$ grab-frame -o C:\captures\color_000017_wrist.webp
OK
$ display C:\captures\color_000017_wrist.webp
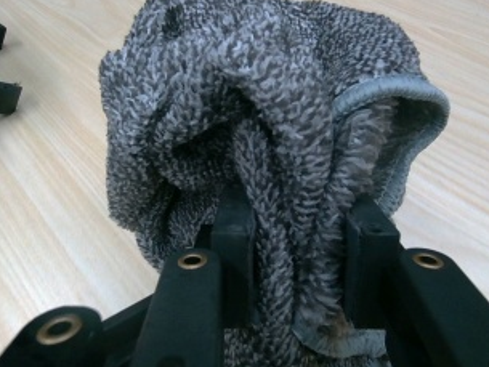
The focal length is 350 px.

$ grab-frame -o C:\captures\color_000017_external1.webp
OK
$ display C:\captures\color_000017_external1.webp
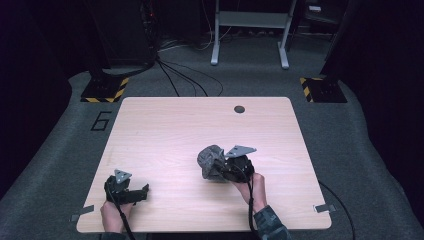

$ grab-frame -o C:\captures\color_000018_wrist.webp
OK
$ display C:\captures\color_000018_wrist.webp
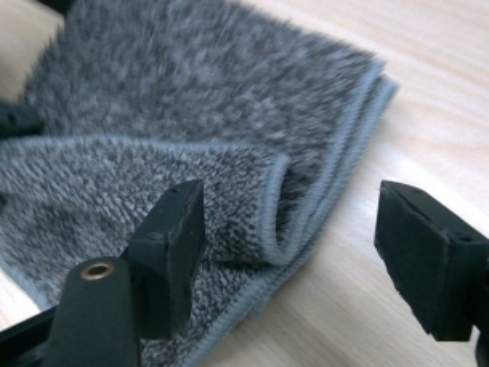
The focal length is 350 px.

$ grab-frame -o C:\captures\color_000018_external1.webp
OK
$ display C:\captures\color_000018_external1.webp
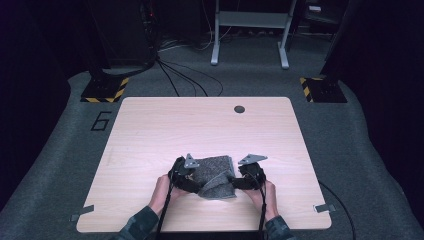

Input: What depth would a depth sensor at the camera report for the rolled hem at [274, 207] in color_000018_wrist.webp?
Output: The rolled hem at [274, 207] in color_000018_wrist.webp sits about 0.116 meters away.
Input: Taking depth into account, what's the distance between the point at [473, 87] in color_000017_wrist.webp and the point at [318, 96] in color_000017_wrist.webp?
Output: Around 0.238 meters, point to point.
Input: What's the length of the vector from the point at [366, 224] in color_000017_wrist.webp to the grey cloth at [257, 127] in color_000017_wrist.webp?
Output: Roughly 0.032 meters.
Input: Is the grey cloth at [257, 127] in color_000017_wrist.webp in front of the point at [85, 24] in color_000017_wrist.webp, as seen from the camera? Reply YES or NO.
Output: YES
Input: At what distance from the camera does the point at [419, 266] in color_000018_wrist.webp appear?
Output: Looks like 0.076 meters.
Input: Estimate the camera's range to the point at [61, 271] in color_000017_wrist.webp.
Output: The depth is 0.199 meters.
